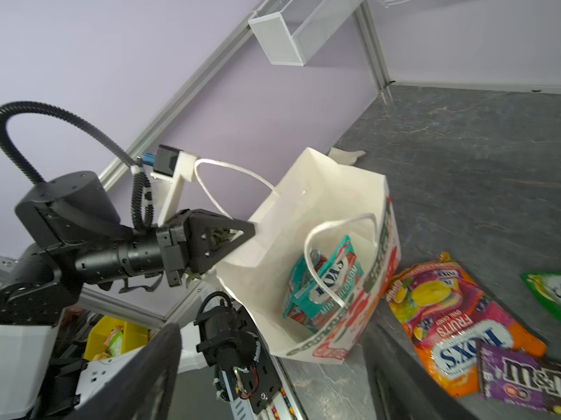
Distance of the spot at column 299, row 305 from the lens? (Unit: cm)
Depth: 37.0 cm.
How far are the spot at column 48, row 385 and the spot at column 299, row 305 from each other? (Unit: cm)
My estimate is 39.5 cm.
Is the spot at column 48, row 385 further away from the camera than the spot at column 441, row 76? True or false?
False.
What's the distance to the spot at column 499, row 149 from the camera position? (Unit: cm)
That's 45.9 cm.
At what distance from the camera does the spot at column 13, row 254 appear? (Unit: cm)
About 50.7 cm.
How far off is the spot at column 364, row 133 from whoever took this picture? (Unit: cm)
It's about 68.7 cm away.
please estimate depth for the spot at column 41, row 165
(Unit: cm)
46.4 cm.
